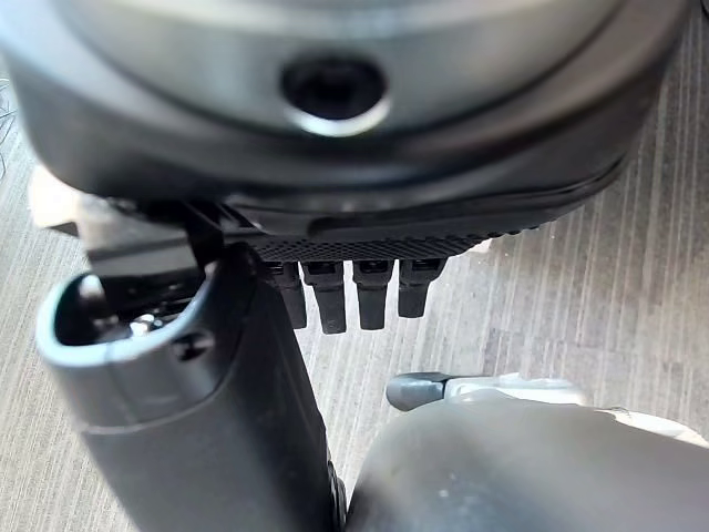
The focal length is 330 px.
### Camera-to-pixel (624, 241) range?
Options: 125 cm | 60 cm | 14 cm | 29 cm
60 cm

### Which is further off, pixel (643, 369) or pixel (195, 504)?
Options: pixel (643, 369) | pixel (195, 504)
pixel (643, 369)

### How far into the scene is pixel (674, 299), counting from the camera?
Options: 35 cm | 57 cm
57 cm

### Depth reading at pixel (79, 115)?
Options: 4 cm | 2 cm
4 cm

